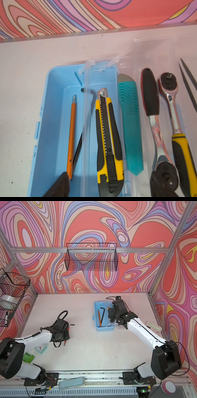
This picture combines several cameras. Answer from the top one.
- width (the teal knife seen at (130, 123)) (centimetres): 2.8
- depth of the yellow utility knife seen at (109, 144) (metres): 0.187
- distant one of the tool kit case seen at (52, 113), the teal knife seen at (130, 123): tool kit case
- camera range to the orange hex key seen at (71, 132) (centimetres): 28.2
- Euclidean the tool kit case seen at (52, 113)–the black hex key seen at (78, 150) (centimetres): 9.8
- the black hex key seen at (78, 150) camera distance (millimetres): 272
